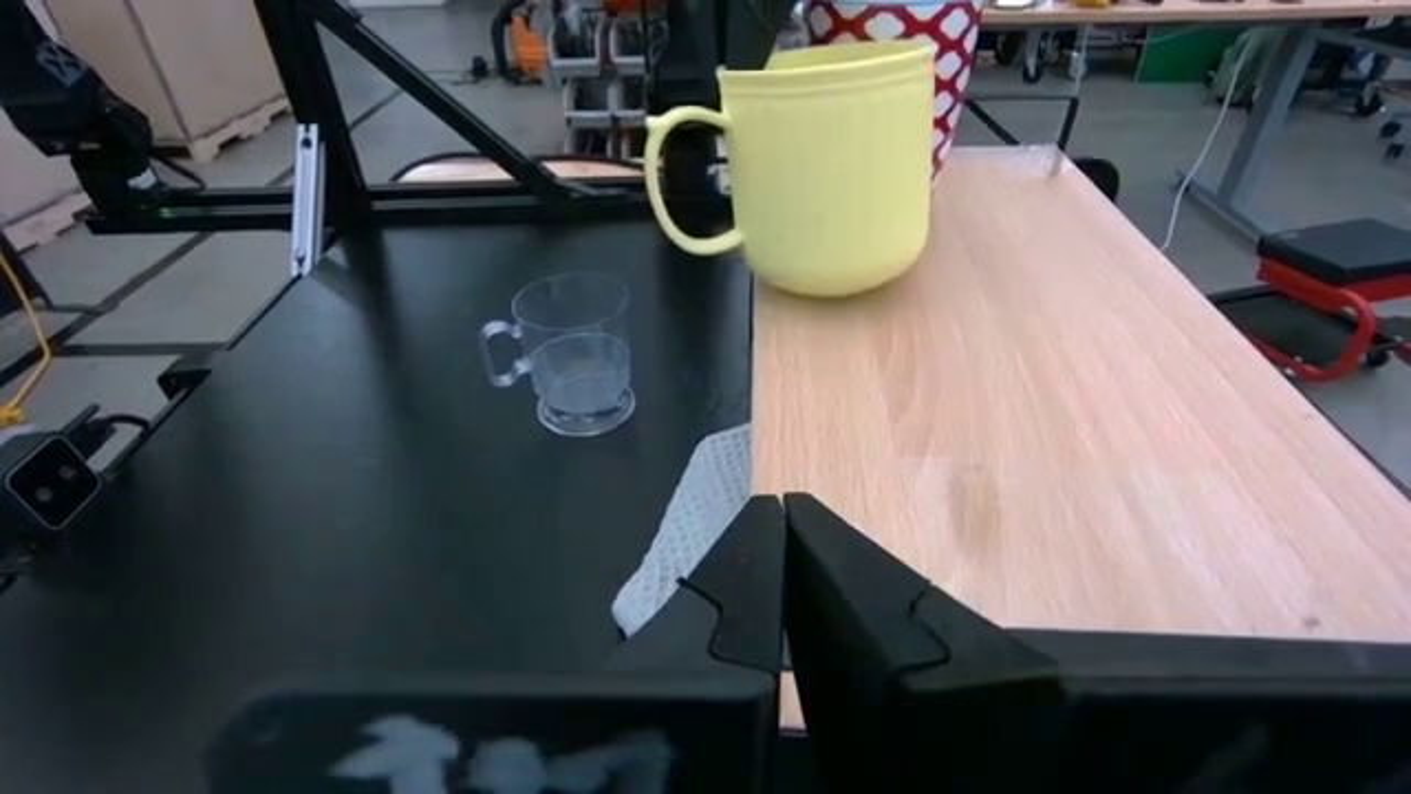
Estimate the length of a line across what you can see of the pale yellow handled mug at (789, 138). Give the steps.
Physical size ≈ 10.6 cm
Opposite edges: (789, 51), (789, 292)
Size in the image = 292 - 51 = 241 px
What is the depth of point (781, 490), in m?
0.223
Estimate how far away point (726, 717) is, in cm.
3.4
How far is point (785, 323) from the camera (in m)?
0.299
